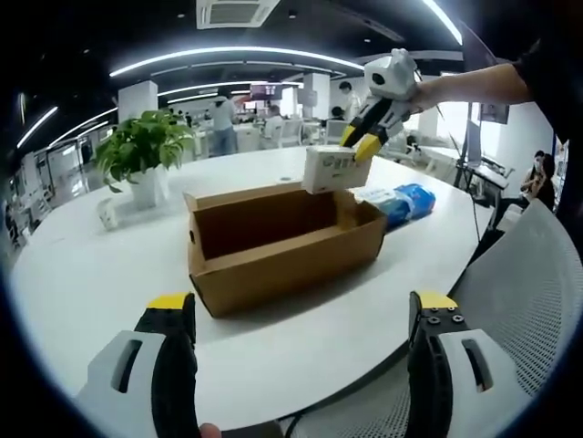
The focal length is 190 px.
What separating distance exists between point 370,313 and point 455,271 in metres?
0.217

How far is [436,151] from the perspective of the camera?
5.979 feet

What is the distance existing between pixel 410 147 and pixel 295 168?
3758 millimetres

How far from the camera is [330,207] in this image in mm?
411

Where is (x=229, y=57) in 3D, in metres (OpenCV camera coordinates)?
(-1.841, -4.041, 3.605)

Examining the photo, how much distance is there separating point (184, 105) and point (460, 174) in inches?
283.99

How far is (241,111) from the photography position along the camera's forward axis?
5108 millimetres

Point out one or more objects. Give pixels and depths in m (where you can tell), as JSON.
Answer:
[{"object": "white table", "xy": [82, 274]}, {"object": "blue-and-white packet", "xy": [405, 201], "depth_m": 0.415}, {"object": "small cup", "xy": [109, 214]}, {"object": "white printed packet", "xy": [335, 169], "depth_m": 0.274}, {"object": "brown cardboard shoe box", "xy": [282, 242], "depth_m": 0.369}, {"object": "potted plant", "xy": [146, 151], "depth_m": 0.395}]

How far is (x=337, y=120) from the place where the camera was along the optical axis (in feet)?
9.752

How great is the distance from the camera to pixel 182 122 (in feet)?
1.758

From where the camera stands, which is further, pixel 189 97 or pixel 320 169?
pixel 189 97

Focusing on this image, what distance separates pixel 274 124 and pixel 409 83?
293.0 centimetres

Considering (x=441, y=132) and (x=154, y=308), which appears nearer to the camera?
(x=154, y=308)

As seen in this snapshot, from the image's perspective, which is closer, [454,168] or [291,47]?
[454,168]

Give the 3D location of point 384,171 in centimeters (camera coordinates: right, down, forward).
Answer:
(39.8, -19.2, 82.4)

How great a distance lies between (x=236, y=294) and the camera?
212 mm

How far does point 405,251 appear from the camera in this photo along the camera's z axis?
1.115 ft

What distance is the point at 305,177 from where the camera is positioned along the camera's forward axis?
0.901 feet
